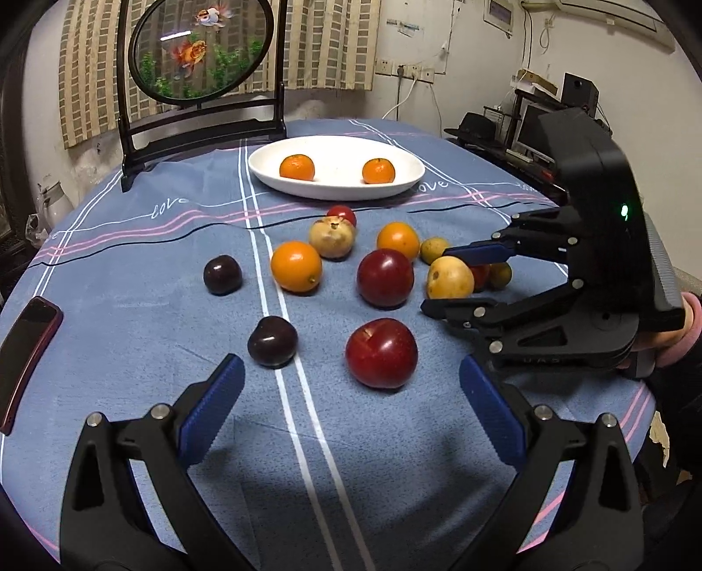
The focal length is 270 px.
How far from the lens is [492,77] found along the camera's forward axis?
44.27 inches

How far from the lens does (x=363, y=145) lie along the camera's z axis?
1.463 feet

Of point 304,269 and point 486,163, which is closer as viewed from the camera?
point 304,269

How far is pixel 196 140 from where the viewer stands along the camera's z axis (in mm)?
436

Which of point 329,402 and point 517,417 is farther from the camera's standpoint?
point 329,402

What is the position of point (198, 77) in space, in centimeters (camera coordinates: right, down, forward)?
(-30.0, -39.5, 35.4)

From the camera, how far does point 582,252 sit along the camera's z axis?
0.114 m

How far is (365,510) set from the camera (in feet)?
0.289

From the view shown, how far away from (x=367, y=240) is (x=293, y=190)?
10.5 cm

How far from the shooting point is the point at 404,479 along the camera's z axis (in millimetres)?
103

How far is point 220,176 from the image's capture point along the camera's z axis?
14.14 inches

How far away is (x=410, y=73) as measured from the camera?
104.4 centimetres

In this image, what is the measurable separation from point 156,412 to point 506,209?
421mm

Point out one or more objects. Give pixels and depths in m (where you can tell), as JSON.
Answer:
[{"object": "tablecloth", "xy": [145, 352], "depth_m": 0.143}, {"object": "plate", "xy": [408, 176]}]

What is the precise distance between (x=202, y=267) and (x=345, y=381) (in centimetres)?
16.0

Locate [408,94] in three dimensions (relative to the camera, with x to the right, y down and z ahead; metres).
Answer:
(0.293, -0.938, 1.119)

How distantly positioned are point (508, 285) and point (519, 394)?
180 mm

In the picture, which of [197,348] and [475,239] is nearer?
[197,348]
